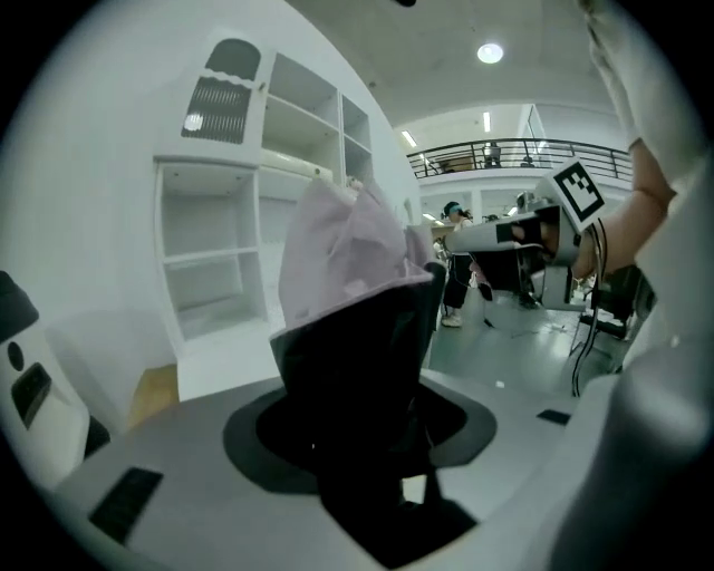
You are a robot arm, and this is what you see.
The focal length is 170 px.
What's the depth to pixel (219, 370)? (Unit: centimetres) 27.4cm
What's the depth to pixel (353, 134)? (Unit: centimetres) 84.5cm
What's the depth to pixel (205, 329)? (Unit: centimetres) 44.1cm
